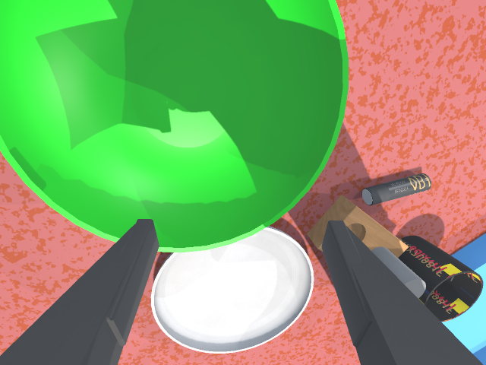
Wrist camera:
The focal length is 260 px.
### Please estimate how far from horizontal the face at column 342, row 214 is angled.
90°

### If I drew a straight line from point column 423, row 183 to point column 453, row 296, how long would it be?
10.5 cm

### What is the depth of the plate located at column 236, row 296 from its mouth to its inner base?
1.2 cm

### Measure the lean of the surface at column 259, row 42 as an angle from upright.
58°

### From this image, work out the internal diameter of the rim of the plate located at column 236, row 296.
12.6 cm

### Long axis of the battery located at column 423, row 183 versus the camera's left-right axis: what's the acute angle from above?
11°

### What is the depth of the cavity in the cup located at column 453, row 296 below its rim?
4.2 cm

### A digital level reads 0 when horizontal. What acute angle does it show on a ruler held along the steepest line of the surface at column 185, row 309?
0°

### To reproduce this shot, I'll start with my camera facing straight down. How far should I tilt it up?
24°

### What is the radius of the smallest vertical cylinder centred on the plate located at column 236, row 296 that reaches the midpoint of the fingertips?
10.5 cm

